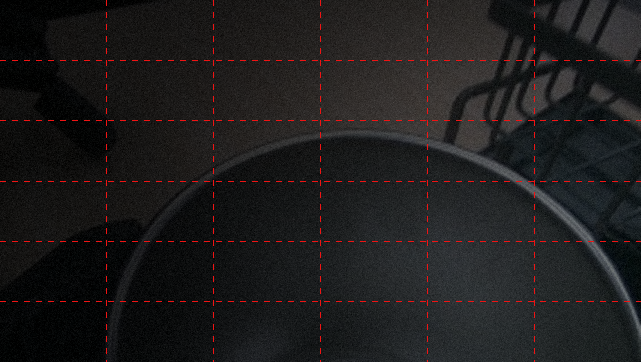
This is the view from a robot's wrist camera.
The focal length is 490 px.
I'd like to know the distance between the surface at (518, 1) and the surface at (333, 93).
145 mm
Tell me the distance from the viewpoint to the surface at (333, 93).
311 mm
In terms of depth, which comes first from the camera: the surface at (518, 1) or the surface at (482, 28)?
The surface at (518, 1)
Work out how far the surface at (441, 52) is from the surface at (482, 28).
61 mm
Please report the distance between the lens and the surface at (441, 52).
358 mm
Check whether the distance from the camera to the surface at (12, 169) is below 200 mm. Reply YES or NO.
NO
